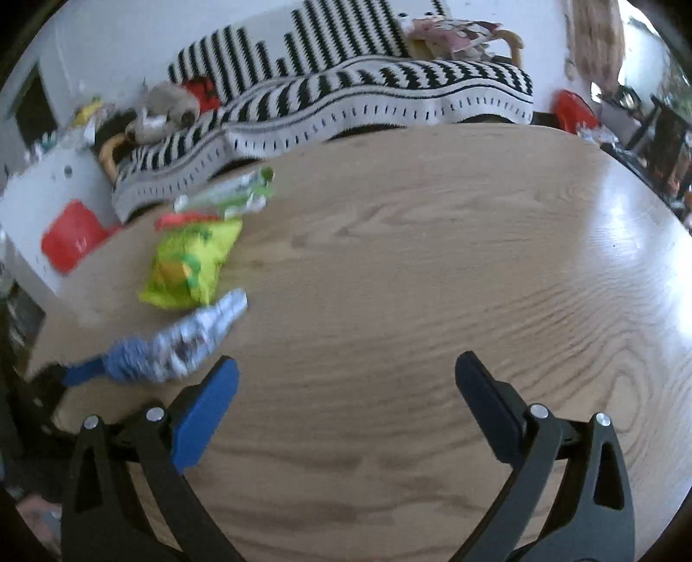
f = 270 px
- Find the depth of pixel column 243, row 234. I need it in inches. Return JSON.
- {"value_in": 9.1}
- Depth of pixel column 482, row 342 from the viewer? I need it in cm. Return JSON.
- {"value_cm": 12.6}
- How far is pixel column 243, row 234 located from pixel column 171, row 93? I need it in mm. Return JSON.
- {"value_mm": 1141}
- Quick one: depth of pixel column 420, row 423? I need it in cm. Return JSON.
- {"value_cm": 10.8}
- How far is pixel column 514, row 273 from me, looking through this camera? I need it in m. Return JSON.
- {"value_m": 0.146}
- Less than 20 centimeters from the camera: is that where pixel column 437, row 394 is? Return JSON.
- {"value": true}
